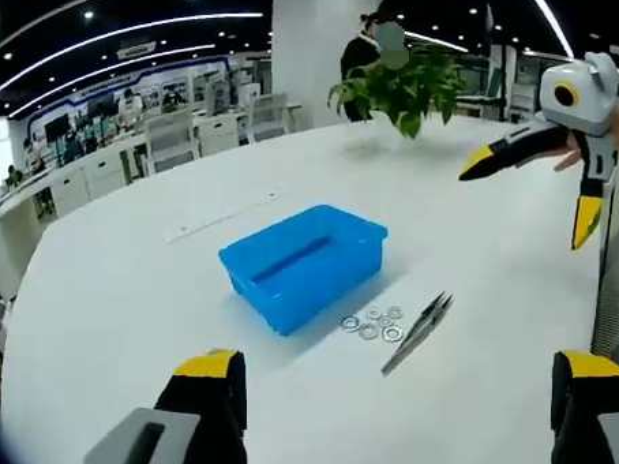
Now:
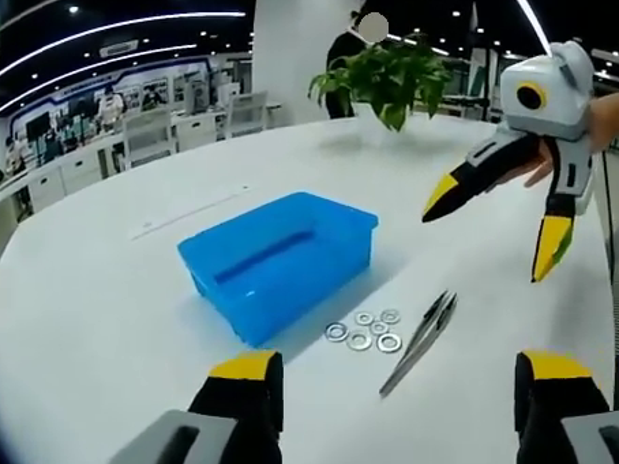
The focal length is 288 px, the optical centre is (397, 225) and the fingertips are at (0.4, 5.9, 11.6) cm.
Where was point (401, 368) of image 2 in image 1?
[400, 354]
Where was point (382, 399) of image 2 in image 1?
[384, 377]
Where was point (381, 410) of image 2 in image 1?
[381, 386]
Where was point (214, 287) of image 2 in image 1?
[251, 286]
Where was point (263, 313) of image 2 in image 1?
[293, 308]
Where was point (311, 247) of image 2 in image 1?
[331, 252]
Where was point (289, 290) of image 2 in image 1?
[313, 289]
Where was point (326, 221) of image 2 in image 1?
[343, 231]
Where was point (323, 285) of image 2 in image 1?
[341, 286]
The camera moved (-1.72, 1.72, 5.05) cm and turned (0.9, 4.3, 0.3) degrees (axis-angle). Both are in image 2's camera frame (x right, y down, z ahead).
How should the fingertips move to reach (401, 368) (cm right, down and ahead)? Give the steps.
Same point in image 1: (400, 354)
Lens distortion: large, but it mostly cancels out here
With the camera's turn undone = (400, 354) rotated by (-0.9, -4.3, -0.3) degrees = (379, 360)
Parallax in x = 379 - 401 = -22 px
Pixels from centre = 379 - 397 = -18 px
Depth = (focal length * move right - pixels from centre * move ahead) / parallax = (288 * (-1.72) - (-18) * 5.05) / (-22) = (-495.36 - (-90.9)) / (-22) = -404.46 / (-22) = 18.4 cm
Right of the camera ~ 0.3 cm
Down from the camera ~ 10.0 cm
From the fingertips = (right, down, depth) - fingertips = (0.3, 10.0, 18.4) - (0.4, 5.9, 11.6) = (-0.1, 4.1, 6.8) cm
If I closed now, would that point be between the fingertips? no
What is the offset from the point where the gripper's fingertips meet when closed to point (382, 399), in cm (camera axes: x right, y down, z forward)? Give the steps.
Same point in image 1: (384, 377)
Lens distortion: large, but it mostly cancels out here
With the camera's turn undone = (384, 377) rotated by (-0.9, -4.3, -0.3) degrees = (363, 384)
Parallax in x = 363 - 382 = -19 px
Pixels from centre = 363 - 397 = -34 px
Depth = (focal length * move right - pixels from centre * move ahead) / parallax = (288 * (-1.72) - (-34) * 5.05) / (-19) = (-495.36 - (-171.7)) / (-19) = -323.66 / (-19) = 17.0 cm
Right of the camera ~ -1.0 cm
Down from the camera ~ 11.8 cm
From the fingertips = (right, down, depth) - fingertips = (-1.0, 11.8, 17.0) - (0.4, 5.9, 11.6) = (-1.4, 5.9, 5.4) cm
If I closed now, would that point be between the fingertips? no
